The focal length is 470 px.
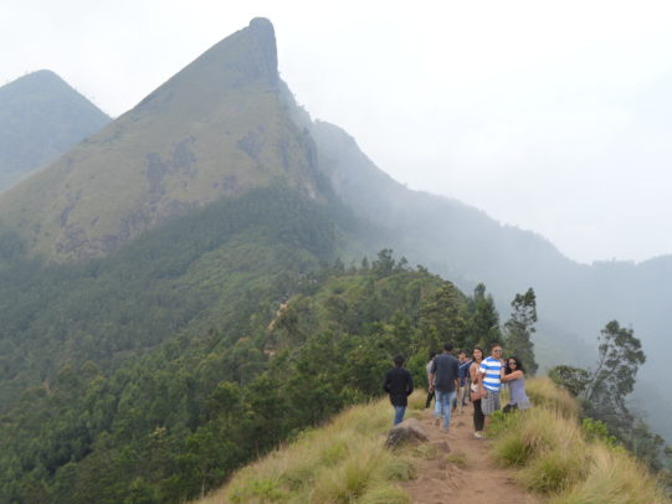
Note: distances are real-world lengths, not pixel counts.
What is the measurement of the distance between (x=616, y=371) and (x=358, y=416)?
36654 millimetres

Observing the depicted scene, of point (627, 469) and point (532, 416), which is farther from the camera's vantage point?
point (532, 416)

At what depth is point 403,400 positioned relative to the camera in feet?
34.9

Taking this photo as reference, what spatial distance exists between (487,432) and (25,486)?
64418 millimetres

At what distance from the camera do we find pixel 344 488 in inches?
254

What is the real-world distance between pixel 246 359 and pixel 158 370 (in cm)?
2574

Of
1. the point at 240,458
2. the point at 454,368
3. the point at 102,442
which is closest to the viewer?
the point at 454,368

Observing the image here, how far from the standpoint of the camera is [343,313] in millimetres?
64027

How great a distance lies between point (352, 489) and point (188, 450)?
32.4m

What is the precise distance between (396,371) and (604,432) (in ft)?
18.6

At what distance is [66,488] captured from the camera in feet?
182

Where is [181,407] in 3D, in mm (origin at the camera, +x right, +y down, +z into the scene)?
(-18090, 18813, 56981)

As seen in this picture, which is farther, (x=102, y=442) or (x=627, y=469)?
(x=102, y=442)

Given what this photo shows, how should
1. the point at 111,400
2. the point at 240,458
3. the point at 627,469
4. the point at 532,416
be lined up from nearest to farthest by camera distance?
1. the point at 627,469
2. the point at 532,416
3. the point at 240,458
4. the point at 111,400

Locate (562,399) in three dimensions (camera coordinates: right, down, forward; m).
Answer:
(7.56, 4.99, 14.93)

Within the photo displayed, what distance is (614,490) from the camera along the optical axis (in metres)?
5.05

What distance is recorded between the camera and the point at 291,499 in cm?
700

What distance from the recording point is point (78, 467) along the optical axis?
189ft

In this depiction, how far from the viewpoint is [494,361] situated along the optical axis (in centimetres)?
1013

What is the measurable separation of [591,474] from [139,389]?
72.8 metres

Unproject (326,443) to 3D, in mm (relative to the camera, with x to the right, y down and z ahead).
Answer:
(-198, 4235, 10151)

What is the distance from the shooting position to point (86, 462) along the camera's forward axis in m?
56.9

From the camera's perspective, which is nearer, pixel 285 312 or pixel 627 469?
pixel 627 469
